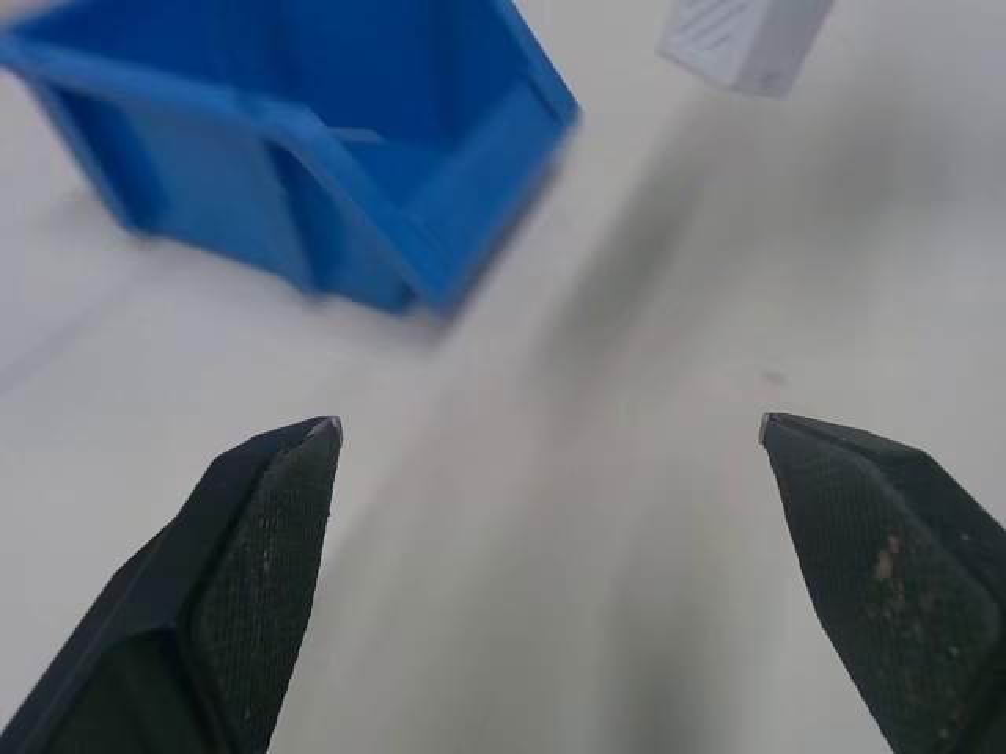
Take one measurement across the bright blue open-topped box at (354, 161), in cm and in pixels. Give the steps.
Physical span: about 18.3 cm
Opposite edges: (77, 161), (555, 161)
Span in the image = 555 - 77 = 478 px
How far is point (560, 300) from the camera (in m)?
0.23
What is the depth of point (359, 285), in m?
0.21
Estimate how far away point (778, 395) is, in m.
0.20
